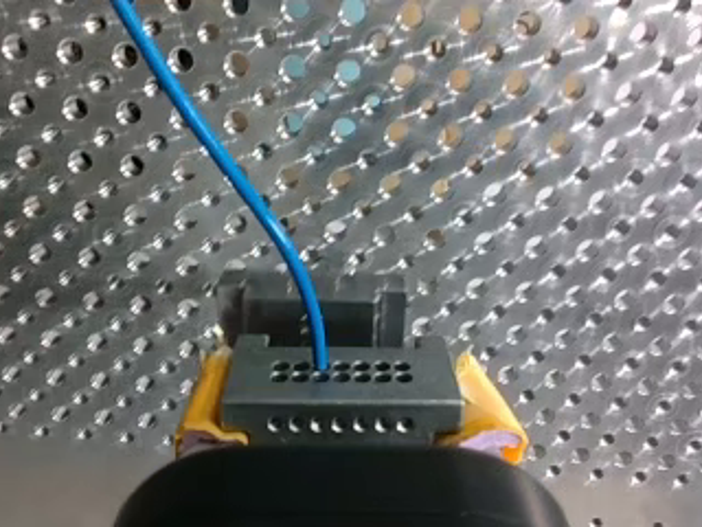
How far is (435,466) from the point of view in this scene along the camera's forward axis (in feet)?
0.278

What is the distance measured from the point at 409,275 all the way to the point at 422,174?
0.141 ft

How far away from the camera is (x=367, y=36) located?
0.236 meters

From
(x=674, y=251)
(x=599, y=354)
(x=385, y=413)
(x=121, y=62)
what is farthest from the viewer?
(x=599, y=354)

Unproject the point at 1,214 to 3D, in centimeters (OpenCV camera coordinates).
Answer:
(-14.1, -2.0, 26.4)

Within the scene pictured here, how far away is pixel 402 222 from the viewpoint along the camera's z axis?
264mm

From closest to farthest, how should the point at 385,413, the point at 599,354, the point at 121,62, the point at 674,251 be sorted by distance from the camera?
the point at 385,413
the point at 121,62
the point at 674,251
the point at 599,354

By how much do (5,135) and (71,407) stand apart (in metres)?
0.126

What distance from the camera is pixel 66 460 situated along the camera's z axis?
0.315 m

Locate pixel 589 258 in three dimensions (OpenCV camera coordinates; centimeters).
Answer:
(9.6, -0.2, 27.0)

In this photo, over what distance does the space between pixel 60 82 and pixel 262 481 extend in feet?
0.689

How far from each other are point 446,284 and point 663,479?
0.147m

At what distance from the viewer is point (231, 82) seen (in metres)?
0.243

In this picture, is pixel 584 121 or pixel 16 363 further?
pixel 16 363

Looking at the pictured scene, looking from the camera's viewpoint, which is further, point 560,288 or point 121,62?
point 560,288

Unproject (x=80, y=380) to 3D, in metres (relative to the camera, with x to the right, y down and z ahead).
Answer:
(-0.123, 0.053, 0.296)

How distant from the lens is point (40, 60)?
241mm

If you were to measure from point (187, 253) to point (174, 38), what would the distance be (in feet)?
0.273

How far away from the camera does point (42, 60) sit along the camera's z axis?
24.1 cm

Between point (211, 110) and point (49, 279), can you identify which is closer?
point (211, 110)

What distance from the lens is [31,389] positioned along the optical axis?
29.9cm

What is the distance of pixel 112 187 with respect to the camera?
26.1 cm

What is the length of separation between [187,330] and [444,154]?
0.132m
